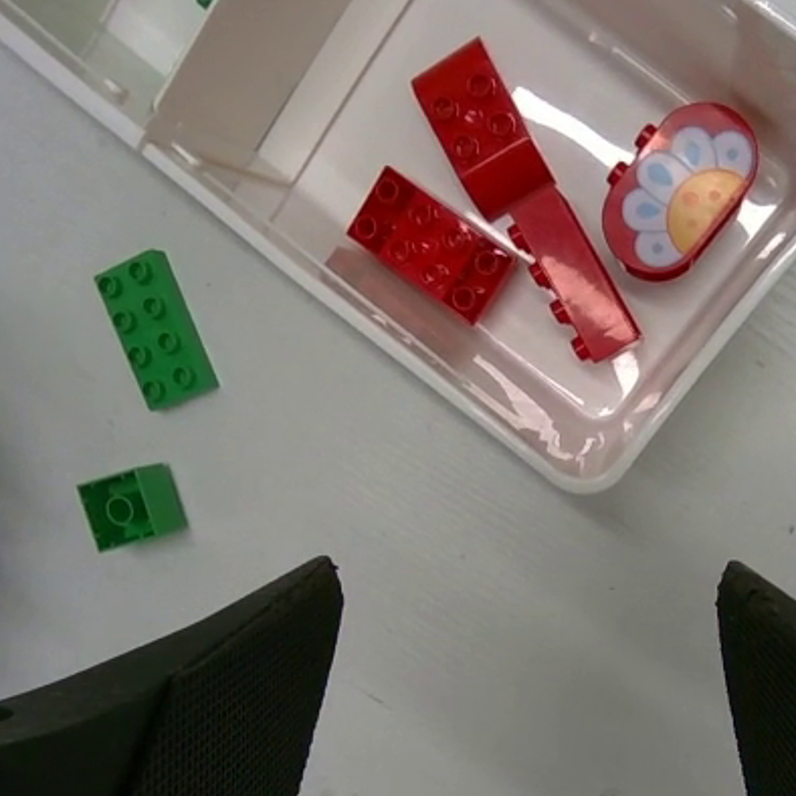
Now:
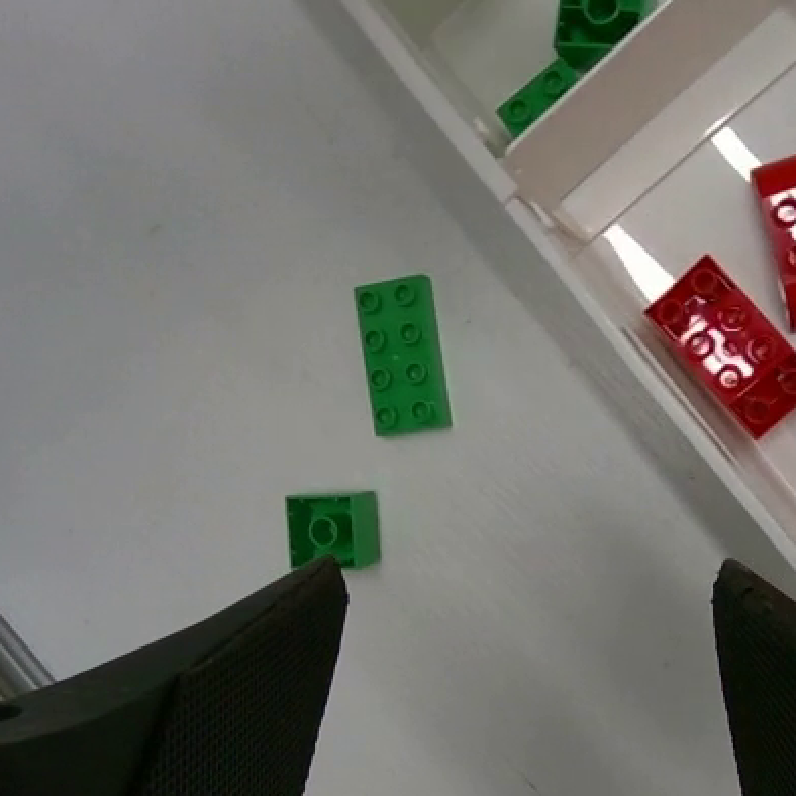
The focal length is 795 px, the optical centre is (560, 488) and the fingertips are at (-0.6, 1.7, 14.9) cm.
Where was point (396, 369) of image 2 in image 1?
[150, 342]
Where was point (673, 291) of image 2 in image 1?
[365, 208]
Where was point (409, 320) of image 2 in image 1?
[149, 294]
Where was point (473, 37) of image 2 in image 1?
[136, 15]
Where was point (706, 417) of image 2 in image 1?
[418, 318]
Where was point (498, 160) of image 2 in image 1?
[124, 111]
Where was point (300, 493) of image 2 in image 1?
[90, 480]
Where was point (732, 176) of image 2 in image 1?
[400, 90]
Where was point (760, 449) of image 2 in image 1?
[488, 333]
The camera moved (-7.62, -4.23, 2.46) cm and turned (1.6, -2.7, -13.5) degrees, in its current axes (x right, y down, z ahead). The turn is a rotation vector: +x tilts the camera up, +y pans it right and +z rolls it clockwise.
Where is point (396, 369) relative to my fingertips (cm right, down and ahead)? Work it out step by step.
Same point in image 1: (150, 342)
Lens distortion: small
Without the rotation = (150, 342) rotated by (-1.6, 2.7, 13.5) degrees = (240, 283)
Shift in x = 240 - 396 = -156 px
Pixels from centre = 240 - 560 = -320 px
Depth = (focal length * move right - pixels from centre * move ahead) / shift = (795 * (-7.62) - (-320) * 2.46) / (-156) = (-6057.9 - (-787.2)) / (-156) = -5270.7 / (-156) = 33.8 cm
Right of the camera = (x - centre x) * depth / focal length = (396 - 560) * 33.8 / 795 = -7.0 cm
Down from the camera = (y - centre y) * depth / focal length = (369 - 488) * 33.8 / 795 = -5.1 cm
Offset = (right, down, depth) - fingertips = (-7.0, -5.1, 33.8) - (-0.6, 1.7, 14.9) = (-6.4, -6.8, 18.9) cm
Would the fingertips close on that exact spot? no
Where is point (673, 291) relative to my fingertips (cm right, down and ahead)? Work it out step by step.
Same point in image 1: (365, 208)
Lens distortion: small
Without the rotation = (365, 208) rotated by (-1.6, 2.7, 13.5) degrees = (472, 202)
Shift in x = 472 - 673 = -201 px
Pixels from centre = 472 - 560 = -88 px
Depth = (focal length * move right - pixels from centre * move ahead) / shift = (795 * (-7.62) - (-88) * 2.46) / (-201) = (-6057.9 - (-216.48)) / (-201) = -5841.42 / (-201) = 29.1 cm
Right of the camera = (x - centre x) * depth / focal length = (673 - 560) * 29.1 / 795 = 4.1 cm
Down from the camera = (y - centre y) * depth / focal length = (291 - 488) * 29.1 / 795 = -7.2 cm
Offset = (right, down, depth) - fingertips = (4.1, -7.2, 29.1) - (-0.6, 1.7, 14.9) = (4.7, -8.9, 14.2) cm
Would the fingertips close on that exact spot? no
